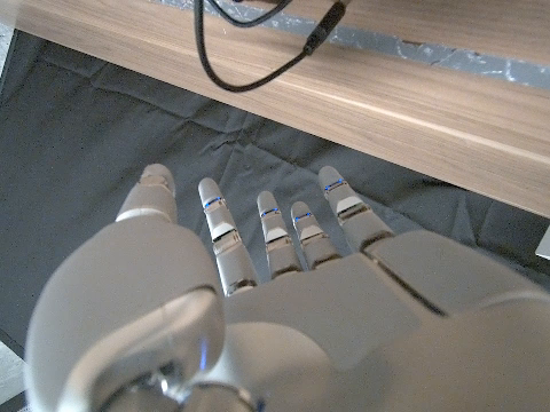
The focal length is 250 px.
- Please tell me the depth of the spot at pixel (5, 278) as seen from the camera.
A. 82 millimeters B. 662 millimeters C. 330 millimeters D. 165 millimeters
- B. 662 millimeters
- Looking at this photo, what's the depth of the spot at pixel (47, 144)?
A. 614 millimeters B. 1220 millimeters
- A. 614 millimeters
- Can you measure the spot at pixel (18, 112) to the spot at pixel (210, 16)?
A. 554 millimeters B. 809 millimeters
- B. 809 millimeters
- From the spot at pixel (307, 52), how far is the spot at pixel (5, 278)?
A. 1021 millimeters B. 572 millimeters
- A. 1021 millimeters
